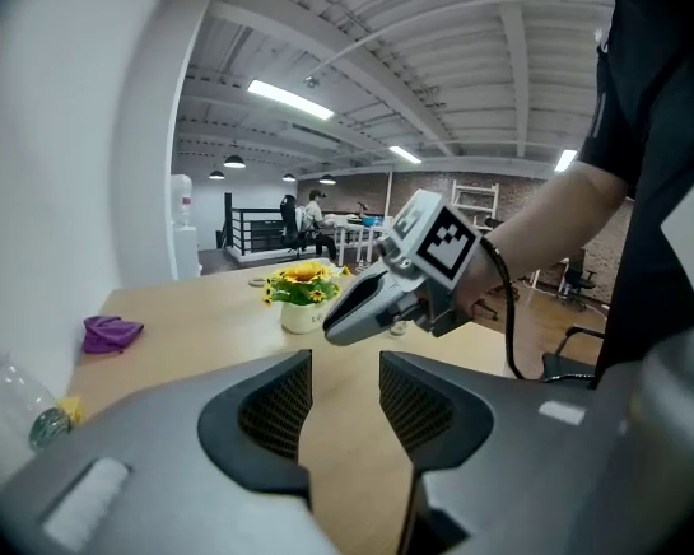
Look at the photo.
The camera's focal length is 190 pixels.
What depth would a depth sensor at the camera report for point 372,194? About 5.539 m
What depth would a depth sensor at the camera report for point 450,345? About 0.475 m
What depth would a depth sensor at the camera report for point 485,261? About 0.182 m
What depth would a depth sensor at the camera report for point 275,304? About 0.597 m
